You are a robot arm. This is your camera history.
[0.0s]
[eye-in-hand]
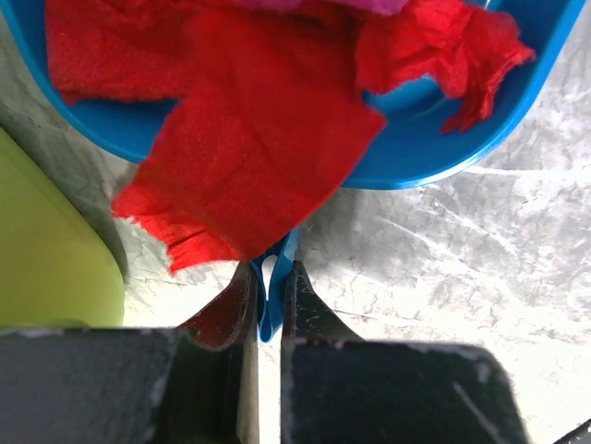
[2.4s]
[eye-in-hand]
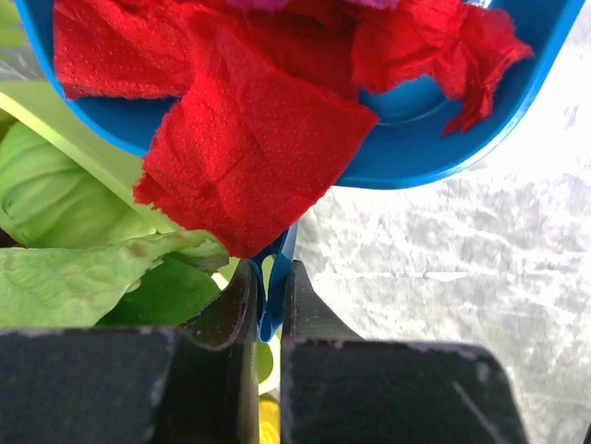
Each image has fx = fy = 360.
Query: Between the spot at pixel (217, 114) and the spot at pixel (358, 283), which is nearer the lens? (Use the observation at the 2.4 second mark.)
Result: the spot at pixel (217, 114)
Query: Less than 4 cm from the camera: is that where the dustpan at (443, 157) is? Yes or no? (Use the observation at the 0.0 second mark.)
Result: no
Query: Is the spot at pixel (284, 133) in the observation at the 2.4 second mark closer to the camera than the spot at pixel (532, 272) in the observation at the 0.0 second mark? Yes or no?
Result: yes
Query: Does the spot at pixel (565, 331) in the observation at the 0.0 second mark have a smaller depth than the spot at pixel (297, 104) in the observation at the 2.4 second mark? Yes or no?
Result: no
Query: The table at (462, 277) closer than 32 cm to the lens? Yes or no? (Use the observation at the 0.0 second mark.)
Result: yes
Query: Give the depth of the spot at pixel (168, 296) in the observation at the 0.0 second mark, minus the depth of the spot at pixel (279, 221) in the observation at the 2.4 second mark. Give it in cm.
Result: 8.0 cm
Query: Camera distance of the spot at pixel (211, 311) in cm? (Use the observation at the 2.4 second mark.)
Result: 8.9 cm
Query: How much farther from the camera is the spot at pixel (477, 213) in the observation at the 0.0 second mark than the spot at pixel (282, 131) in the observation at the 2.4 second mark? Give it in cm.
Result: 3.7 cm
